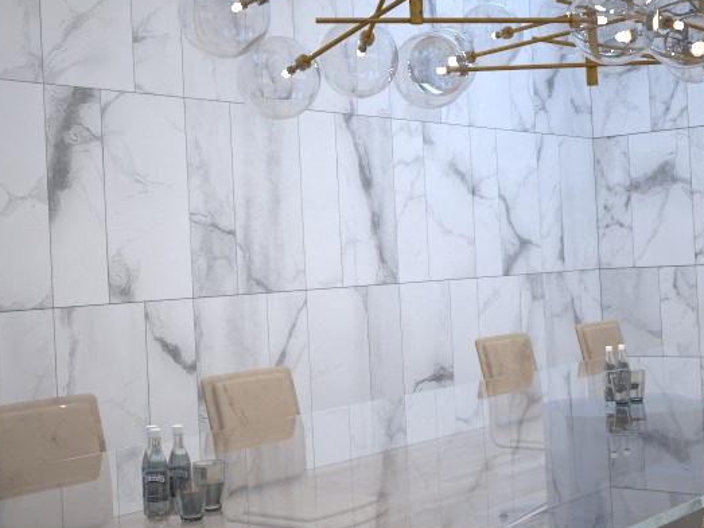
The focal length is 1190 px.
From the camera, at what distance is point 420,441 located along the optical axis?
384 cm

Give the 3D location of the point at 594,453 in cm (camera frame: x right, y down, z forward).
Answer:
(70, 55, 341)

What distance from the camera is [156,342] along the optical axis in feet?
24.0

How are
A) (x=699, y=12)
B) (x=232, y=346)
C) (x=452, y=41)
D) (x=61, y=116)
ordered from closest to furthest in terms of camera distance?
1. (x=699, y=12)
2. (x=452, y=41)
3. (x=61, y=116)
4. (x=232, y=346)

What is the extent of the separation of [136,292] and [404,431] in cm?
348

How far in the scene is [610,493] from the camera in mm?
2828

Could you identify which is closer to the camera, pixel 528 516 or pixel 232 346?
pixel 528 516

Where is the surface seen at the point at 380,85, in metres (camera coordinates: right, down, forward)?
(0.10, -0.63, 4.18)

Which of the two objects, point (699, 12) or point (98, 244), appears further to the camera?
point (98, 244)

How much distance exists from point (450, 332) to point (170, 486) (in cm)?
669

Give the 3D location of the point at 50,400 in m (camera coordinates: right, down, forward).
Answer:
(-1.05, 0.48, 4.30)

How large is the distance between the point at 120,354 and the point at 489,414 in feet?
10.8

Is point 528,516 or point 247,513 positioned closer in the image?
point 528,516

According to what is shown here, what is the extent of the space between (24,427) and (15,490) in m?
0.79

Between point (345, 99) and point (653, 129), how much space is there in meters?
3.56

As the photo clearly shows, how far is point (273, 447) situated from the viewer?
389cm

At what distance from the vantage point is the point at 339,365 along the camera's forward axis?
851 cm

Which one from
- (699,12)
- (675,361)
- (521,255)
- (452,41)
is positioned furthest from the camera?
(521,255)

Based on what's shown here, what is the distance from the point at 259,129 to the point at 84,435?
3.99m

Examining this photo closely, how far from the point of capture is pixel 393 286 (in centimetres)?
898

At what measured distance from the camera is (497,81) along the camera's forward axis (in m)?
10.1

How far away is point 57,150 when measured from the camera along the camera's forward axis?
6.85 meters

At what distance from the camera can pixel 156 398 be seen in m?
7.31
